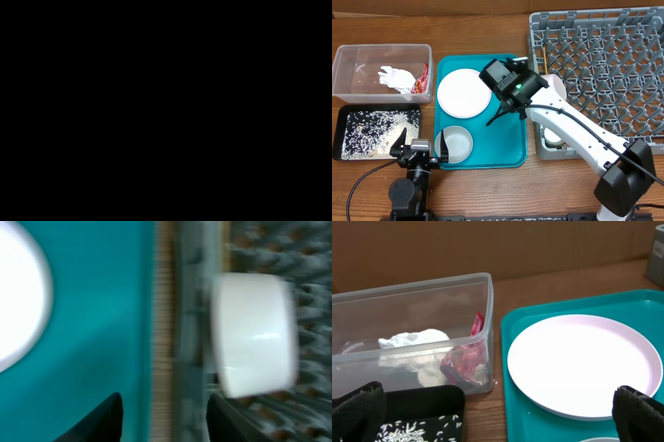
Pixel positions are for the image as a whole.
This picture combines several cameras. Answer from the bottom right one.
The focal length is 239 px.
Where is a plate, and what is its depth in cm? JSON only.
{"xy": [580, 364], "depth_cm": 31.6}
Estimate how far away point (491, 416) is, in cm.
27.7
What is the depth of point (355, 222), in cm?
56.6
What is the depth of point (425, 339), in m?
0.36
